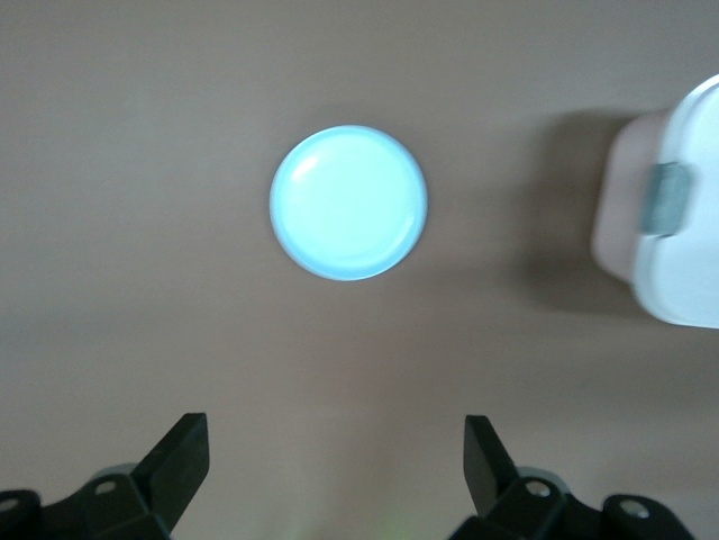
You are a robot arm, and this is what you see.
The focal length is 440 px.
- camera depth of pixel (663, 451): 24.9 in
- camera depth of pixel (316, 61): 20.0 in
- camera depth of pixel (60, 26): 19.6 in
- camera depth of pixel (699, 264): 16.1 in
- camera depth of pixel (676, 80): 20.2 in
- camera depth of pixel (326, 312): 22.8 in
